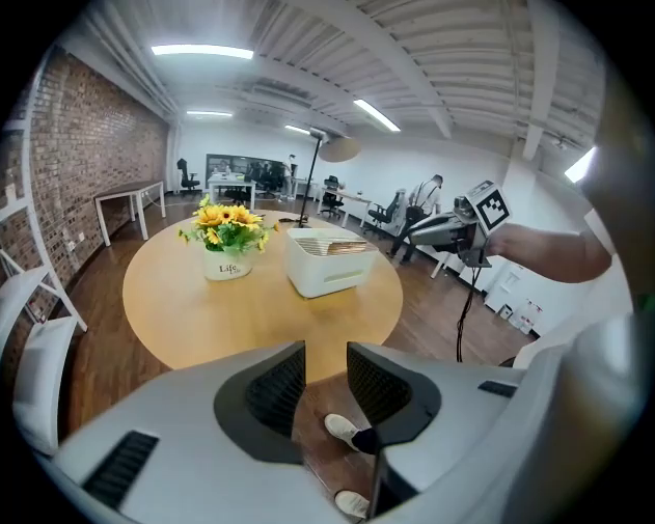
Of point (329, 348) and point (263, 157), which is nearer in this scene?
point (329, 348)

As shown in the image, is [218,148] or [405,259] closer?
[405,259]

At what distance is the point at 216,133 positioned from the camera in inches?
130.28

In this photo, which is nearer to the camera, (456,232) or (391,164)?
(456,232)

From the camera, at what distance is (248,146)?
3993mm

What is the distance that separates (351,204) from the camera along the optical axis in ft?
14.294

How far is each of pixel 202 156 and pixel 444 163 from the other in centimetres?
636.2

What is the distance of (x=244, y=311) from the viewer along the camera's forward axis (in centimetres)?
28.7

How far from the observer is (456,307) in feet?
5.673

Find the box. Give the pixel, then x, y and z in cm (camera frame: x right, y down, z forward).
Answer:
[328, 258], at (0.2, -0.6, 30.0)

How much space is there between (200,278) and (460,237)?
1.857ft

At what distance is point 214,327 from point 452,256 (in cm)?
360.1

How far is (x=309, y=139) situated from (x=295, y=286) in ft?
20.376

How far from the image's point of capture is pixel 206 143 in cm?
331.8

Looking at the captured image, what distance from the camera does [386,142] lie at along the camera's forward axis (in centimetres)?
324.1

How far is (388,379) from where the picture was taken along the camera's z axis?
6.5 cm

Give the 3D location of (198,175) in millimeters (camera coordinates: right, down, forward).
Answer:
(-3979, -2661, 3662)

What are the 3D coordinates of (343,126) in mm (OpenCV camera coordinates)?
(474, -4174, 3886)
